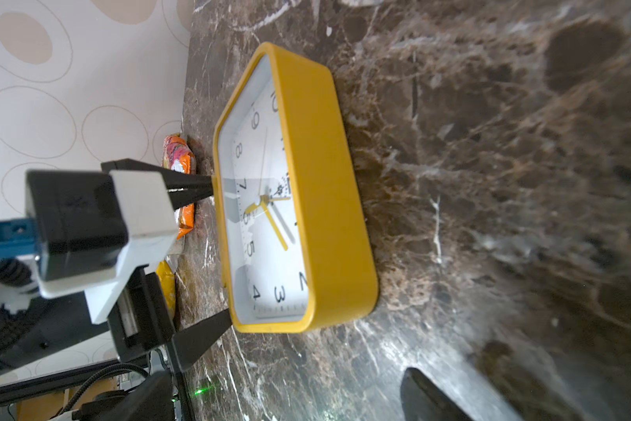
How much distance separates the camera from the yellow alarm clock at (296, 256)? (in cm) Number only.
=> 14
